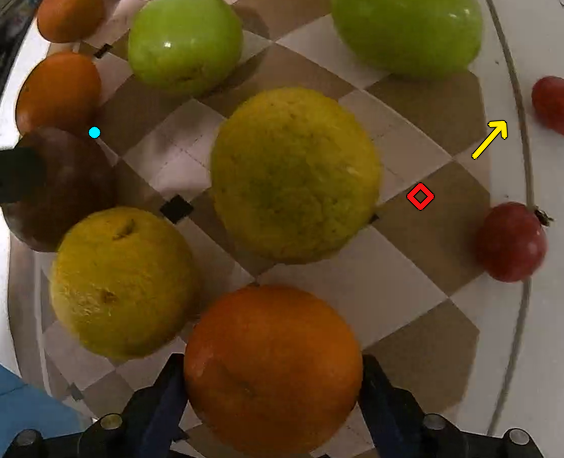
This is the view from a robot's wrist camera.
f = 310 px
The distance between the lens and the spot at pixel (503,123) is 11 cm.
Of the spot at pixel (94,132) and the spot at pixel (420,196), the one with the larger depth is the spot at pixel (94,132).
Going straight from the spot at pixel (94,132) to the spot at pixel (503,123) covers 21 cm.
